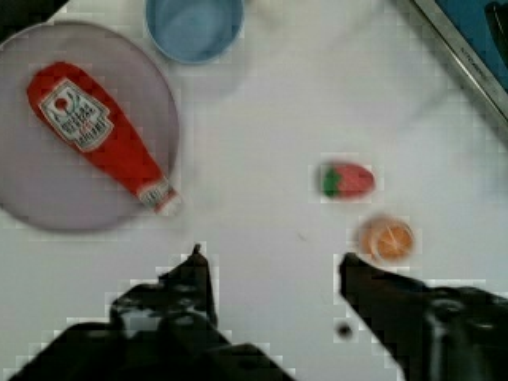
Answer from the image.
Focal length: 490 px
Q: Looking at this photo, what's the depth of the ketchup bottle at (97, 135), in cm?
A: about 52.4 cm
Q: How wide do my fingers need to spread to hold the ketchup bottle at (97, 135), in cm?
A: about 6.0 cm
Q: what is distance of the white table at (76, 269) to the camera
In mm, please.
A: about 579 mm
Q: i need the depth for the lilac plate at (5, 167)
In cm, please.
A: about 55.5 cm
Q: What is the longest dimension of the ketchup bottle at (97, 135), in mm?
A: about 215 mm
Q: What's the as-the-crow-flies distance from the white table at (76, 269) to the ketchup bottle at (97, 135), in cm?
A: about 16.6 cm
